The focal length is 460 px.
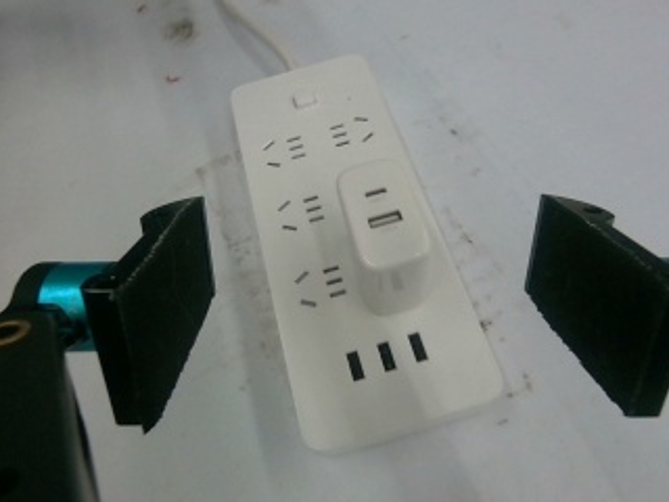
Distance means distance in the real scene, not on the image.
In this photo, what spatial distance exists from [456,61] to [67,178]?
0.895ft

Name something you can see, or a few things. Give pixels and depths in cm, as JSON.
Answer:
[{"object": "USB charger", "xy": [383, 241], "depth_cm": 16.4}]

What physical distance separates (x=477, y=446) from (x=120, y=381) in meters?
0.169

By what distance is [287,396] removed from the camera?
0.718 feet

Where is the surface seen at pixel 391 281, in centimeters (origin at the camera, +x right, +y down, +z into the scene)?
(2.2, 1.1, 17.1)

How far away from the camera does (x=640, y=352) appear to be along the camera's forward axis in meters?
0.079

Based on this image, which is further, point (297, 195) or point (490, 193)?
point (490, 193)

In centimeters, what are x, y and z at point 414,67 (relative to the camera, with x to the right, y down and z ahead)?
(5.5, -12.5, 30.9)

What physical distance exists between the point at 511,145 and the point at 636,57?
4.35 inches

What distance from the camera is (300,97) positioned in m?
0.267

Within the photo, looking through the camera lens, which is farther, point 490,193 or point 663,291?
point 490,193

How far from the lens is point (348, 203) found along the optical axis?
17.4cm

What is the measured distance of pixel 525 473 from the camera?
192 mm

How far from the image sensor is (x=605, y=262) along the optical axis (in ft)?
0.283

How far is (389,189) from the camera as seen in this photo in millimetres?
173

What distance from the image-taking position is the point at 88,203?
11.36 inches

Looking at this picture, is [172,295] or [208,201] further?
[208,201]

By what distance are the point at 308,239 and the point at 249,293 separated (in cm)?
4.9
